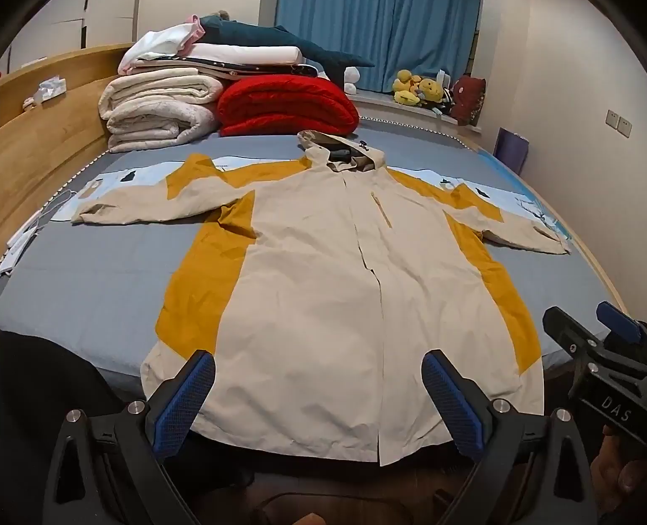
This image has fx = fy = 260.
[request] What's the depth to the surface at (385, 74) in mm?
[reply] 1602 mm
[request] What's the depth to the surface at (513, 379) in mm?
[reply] 282 mm
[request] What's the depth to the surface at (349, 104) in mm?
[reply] 880 mm
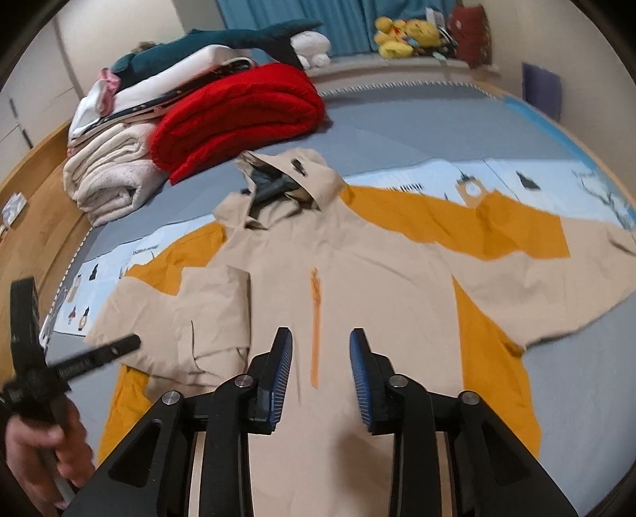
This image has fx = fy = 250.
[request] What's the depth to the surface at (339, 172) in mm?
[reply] 515 mm
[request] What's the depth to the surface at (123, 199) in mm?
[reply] 714 mm
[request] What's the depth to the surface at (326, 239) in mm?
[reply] 372 mm
